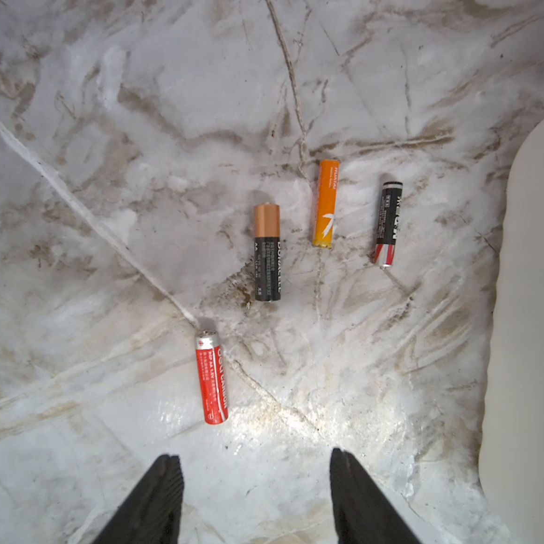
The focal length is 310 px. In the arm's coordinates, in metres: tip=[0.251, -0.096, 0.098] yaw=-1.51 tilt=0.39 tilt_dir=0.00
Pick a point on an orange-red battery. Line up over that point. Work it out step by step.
Orange-red battery: pixel (211, 372)
Spot straight below the gripper: (253, 370)
Error right in the image: about -0.023 m
Error up in the image: about 0.002 m
Image right, in the arm's axes = (cos(yaw), sin(yaw)) = (cos(-1.51), sin(-1.51)) = (0.061, -0.998)
Image up, in the arm's axes = (-sin(yaw), cos(yaw)) = (0.998, 0.061)
Move = error right * image right + error up * image up = -0.023 * (0.061, -0.998) + 0.002 * (0.998, 0.061) = (0.001, 0.023) m
Goal = tip + move = (0.251, -0.096) + (0.001, 0.023) = (0.252, -0.073) m
Length of the move = sqrt(0.001^2 + 0.023^2) = 0.023 m
Lined up to begin with (within 0.02 m)? 0.023 >= 0.02, so no
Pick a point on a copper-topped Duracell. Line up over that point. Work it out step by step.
Copper-topped Duracell: pixel (267, 220)
Spot straight below the gripper: (253, 370)
Error right in the image: about 0.008 m
Error up in the image: about 0.080 m
Image right, in the arm's axes = (cos(yaw), sin(yaw)) = (cos(-1.51), sin(-1.51)) = (0.061, -0.998)
Image up, in the arm's axes = (-sin(yaw), cos(yaw)) = (0.998, 0.061)
Move = error right * image right + error up * image up = 0.008 * (0.061, -0.998) + 0.080 * (0.998, 0.061) = (0.080, -0.003) m
Goal = tip + move = (0.251, -0.096) + (0.080, -0.003) = (0.331, -0.099) m
Length of the move = sqrt(0.080^2 + (-0.003)^2) = 0.080 m
Lined up to begin with (within 0.02 m)? 0.080 >= 0.02, so no
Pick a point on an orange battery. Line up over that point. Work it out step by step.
Orange battery: pixel (329, 166)
Spot straight below the gripper: (253, 370)
Error right in the image: about 0.041 m
Error up in the image: about 0.107 m
Image right, in the arm's axes = (cos(yaw), sin(yaw)) = (cos(-1.51), sin(-1.51)) = (0.061, -0.998)
Image up, in the arm's axes = (-sin(yaw), cos(yaw)) = (0.998, 0.061)
Move = error right * image right + error up * image up = 0.041 * (0.061, -0.998) + 0.107 * (0.998, 0.061) = (0.109, -0.034) m
Goal = tip + move = (0.251, -0.096) + (0.109, -0.034) = (0.360, -0.130) m
Length of the move = sqrt(0.109^2 + (-0.034)^2) = 0.114 m
Lined up to begin with (within 0.02 m)? 0.114 >= 0.02, so no
